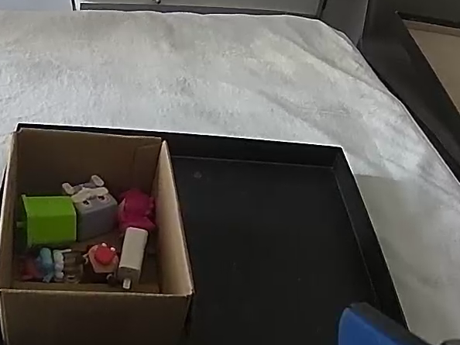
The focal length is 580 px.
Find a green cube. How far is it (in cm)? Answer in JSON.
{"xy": [46, 215], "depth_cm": 52.3}
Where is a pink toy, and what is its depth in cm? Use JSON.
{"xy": [137, 208], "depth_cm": 56.9}
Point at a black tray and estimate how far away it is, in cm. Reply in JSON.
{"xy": [283, 247], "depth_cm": 61.7}
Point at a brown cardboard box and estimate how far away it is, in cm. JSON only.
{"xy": [142, 320], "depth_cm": 44.0}
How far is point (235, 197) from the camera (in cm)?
67.3
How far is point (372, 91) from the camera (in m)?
0.904
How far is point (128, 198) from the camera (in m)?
0.582
